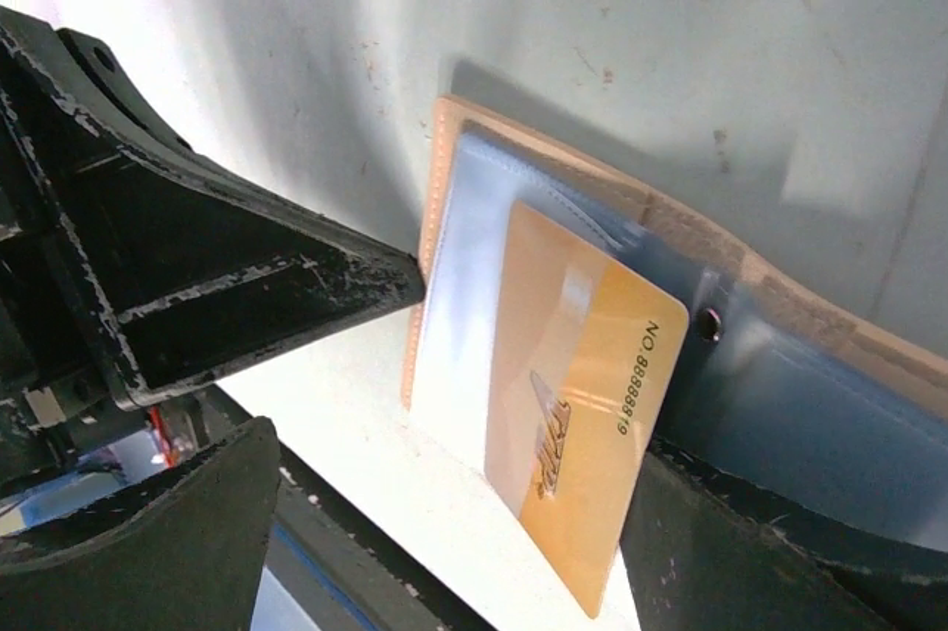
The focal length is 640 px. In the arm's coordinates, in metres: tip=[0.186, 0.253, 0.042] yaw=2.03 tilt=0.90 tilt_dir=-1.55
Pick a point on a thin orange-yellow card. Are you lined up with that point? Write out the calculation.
Thin orange-yellow card: at (588, 323)
Where the gripper would land, going straight down: (506, 394)
Offset right in the picture ≈ 0.021 m
Offset up in the picture ≈ 0.030 m
Picture right, in the arm's axes = (cos(yaw), sin(yaw)) = (cos(2.03), sin(2.03)) = (-0.443, 0.896)
Picture up, in the arm's axes = (-sin(yaw), cos(yaw)) = (-0.896, -0.443)
Move = offset right × picture right + offset up × picture up = 0.021 × (-0.443, 0.896) + 0.030 × (-0.896, -0.443) = (-0.036, 0.006) m
Goal = tip + move = (0.186, 0.253) + (-0.036, 0.006) = (0.150, 0.259) m
Distance to move = √((-0.036)² + 0.006²) = 0.036 m
Lined up (within 0.02 m)? 0.036 ≥ 0.02, so no
